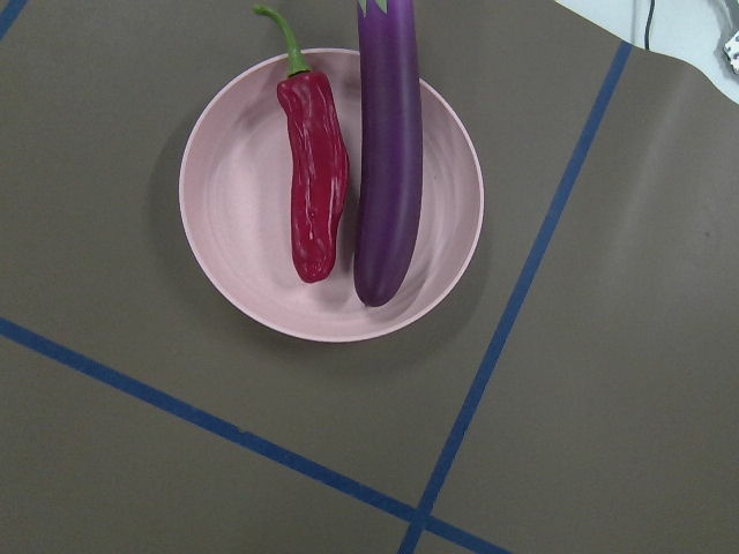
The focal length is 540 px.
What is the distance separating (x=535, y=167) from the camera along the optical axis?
400 millimetres

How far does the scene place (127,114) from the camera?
0.366m

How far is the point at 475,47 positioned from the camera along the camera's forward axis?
405 mm

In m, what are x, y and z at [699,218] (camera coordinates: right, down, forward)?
(0.255, -0.047, 0.413)

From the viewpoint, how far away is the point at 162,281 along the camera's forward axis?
1.172 ft

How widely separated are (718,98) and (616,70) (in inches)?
3.54

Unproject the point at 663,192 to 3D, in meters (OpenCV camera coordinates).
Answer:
(0.226, -0.067, 0.412)

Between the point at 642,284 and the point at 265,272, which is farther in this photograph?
the point at 642,284

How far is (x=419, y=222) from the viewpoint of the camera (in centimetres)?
34.2

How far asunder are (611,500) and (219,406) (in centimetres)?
28.1

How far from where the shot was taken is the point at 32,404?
33.9 centimetres

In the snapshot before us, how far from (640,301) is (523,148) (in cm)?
14.4

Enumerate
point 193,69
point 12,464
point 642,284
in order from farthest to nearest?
point 642,284 > point 193,69 > point 12,464

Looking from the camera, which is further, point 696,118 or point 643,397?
point 696,118

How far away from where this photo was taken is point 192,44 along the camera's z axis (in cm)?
37.7

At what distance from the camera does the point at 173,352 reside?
0.353 m

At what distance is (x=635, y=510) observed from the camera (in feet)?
1.248

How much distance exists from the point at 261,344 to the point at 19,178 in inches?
7.63

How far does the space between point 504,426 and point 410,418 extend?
0.067 meters

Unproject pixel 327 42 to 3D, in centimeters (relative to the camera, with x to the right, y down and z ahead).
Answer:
(-3.1, -17.3, 39.1)

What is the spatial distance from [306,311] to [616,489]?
0.253 m

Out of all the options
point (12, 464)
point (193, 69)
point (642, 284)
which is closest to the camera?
point (12, 464)
